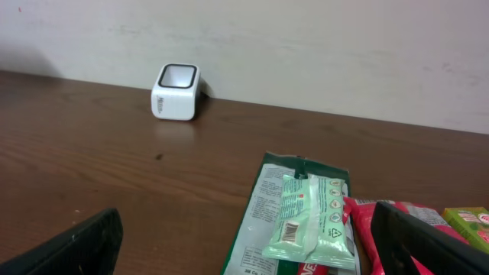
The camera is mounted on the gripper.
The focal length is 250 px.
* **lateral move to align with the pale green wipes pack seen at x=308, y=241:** 65 mm right.
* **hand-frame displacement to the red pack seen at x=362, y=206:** 148 mm right, 134 mm down, 171 mm forward.
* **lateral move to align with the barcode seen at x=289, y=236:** 48 mm right.
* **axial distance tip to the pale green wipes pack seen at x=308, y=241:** 109 mm.
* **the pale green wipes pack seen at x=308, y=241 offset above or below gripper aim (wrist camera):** 125 mm down.
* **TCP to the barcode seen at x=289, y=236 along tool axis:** 118 mm.
